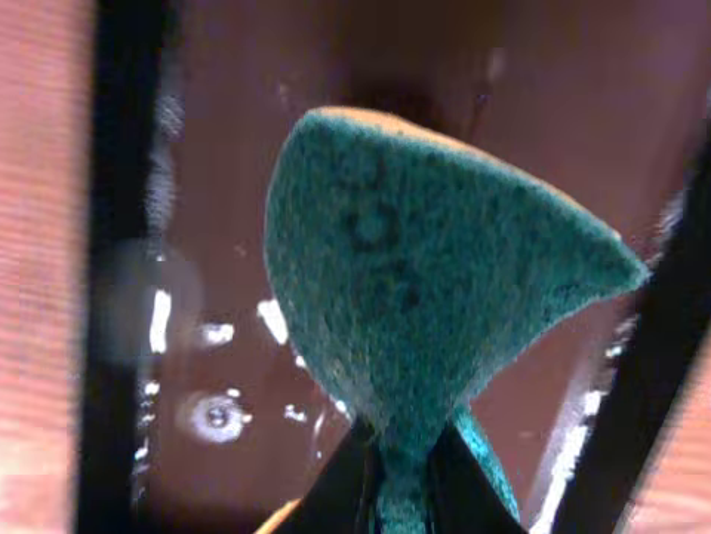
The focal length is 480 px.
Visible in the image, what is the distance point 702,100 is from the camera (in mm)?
149

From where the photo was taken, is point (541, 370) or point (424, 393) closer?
point (424, 393)

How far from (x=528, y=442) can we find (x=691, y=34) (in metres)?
0.160

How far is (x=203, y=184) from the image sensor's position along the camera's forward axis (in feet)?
0.552

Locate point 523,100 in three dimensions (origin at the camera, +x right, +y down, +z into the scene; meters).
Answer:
(0.056, -0.055, 0.154)

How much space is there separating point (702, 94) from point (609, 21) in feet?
0.134

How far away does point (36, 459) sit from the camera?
21.2cm

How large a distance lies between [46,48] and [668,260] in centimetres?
21.9

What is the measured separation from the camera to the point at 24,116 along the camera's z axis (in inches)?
6.72

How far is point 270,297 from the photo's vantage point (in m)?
0.179

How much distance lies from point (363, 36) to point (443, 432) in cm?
12.4

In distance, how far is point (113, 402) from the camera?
17.7 centimetres

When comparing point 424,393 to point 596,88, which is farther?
point 596,88

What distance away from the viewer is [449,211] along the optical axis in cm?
8.7

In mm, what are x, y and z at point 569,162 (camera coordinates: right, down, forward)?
(74, -36, 159)

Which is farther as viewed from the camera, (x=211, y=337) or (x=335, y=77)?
(x=211, y=337)

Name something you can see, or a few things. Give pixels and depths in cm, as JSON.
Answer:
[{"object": "sponge", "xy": [414, 282], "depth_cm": 8.5}]

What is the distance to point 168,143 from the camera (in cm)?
16.4
